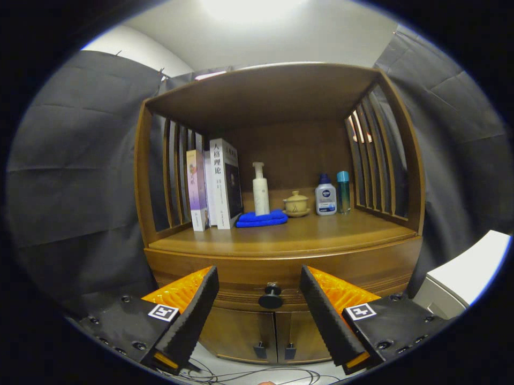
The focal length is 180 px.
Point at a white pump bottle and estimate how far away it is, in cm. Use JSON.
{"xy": [260, 190], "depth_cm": 50.5}
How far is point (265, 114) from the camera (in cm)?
48.9
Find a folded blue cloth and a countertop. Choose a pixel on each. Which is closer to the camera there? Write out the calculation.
Folded blue cloth: at (262, 218), depth: about 45.1 cm
Countertop: at (290, 235), depth: about 34.5 cm
Comparison: 34.5 < 45.1
Closer to the camera: countertop
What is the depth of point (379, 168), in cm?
35.4
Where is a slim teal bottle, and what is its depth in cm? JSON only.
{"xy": [342, 191], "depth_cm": 49.0}
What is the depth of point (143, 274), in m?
0.71
